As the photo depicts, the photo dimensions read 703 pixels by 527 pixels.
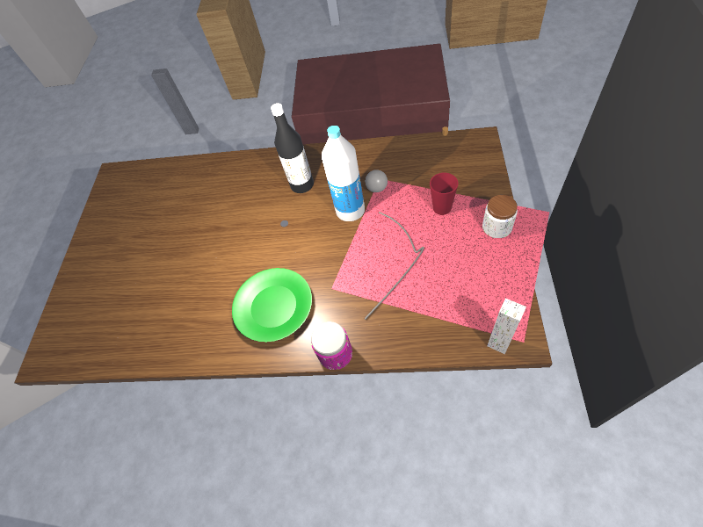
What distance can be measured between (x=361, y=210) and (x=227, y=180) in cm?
48.2

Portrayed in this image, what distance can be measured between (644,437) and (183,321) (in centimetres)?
156.1

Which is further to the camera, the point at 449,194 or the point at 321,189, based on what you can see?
the point at 321,189

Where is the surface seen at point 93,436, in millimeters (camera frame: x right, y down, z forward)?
(-1030, 690, 1795)

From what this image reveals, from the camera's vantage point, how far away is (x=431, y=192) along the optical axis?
122.6 centimetres

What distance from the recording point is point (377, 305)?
1.163m

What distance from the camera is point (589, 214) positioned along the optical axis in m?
1.484

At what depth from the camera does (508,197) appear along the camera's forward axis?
3.844 ft

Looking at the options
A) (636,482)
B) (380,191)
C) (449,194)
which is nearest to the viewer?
(449,194)

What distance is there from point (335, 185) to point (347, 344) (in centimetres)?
42.8

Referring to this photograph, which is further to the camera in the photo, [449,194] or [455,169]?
[455,169]

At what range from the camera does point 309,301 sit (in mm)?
1178

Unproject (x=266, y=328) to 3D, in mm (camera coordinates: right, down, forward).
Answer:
(-220, 170, 1169)

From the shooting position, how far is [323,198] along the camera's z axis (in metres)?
1.381

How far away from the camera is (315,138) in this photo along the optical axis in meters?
2.387

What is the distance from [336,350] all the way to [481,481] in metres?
0.903

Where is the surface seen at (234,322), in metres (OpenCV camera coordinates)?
(-0.306, 0.155, 1.173)

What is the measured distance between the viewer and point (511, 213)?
114.3cm

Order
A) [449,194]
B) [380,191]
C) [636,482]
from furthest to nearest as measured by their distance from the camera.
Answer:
[636,482] > [380,191] > [449,194]

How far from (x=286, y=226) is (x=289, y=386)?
2.487 feet

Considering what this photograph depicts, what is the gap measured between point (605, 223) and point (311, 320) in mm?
941

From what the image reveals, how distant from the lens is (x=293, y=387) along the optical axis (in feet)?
5.881

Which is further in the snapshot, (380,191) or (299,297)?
(380,191)
